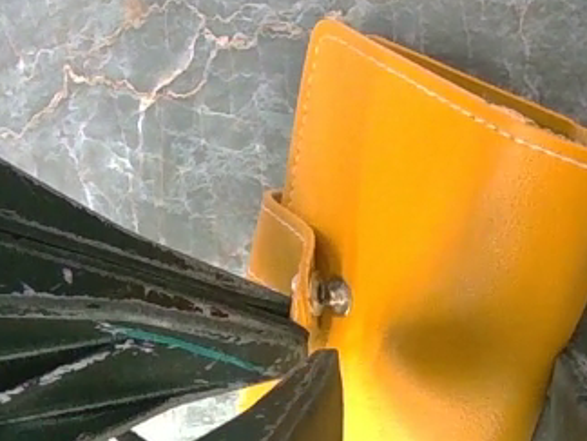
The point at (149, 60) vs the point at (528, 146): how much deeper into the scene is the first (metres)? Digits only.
0.121
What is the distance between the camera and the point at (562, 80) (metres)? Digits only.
0.140
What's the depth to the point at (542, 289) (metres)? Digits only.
0.130
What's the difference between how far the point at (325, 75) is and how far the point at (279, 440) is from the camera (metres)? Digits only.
0.064
